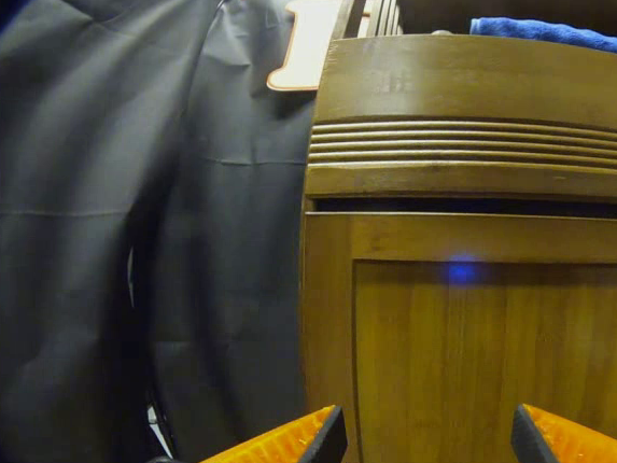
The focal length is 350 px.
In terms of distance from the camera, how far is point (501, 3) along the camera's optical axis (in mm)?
443

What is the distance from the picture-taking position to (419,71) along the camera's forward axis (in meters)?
0.195

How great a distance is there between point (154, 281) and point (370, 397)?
0.457 metres

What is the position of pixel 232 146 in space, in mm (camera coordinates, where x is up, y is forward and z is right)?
(176, 626, -152)

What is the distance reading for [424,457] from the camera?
0.168 meters

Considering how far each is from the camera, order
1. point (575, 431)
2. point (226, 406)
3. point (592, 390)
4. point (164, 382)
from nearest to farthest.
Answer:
point (575, 431) < point (592, 390) < point (164, 382) < point (226, 406)

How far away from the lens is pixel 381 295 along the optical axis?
18.2 cm

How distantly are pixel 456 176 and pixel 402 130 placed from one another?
0.045 meters

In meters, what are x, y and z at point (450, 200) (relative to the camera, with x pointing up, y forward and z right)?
(0.020, 0.178, 0.077)

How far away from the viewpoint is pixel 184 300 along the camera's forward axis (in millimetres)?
558

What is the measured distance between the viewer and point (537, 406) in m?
0.148

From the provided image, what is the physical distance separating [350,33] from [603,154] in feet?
0.733

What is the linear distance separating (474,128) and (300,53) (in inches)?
22.64

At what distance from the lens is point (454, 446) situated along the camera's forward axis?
0.533 feet

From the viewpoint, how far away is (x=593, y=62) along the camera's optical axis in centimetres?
15.4

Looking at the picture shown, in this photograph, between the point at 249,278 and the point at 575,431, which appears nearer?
the point at 575,431

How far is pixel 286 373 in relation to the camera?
0.584m

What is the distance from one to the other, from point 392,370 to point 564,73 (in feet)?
0.808

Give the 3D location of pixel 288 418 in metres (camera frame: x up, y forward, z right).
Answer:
(-0.397, 0.580, -0.070)

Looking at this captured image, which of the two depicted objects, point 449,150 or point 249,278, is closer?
point 449,150

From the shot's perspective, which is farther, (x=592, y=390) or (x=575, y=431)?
(x=592, y=390)

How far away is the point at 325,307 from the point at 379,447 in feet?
0.366

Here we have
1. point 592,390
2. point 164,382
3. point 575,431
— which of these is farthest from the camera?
point 164,382
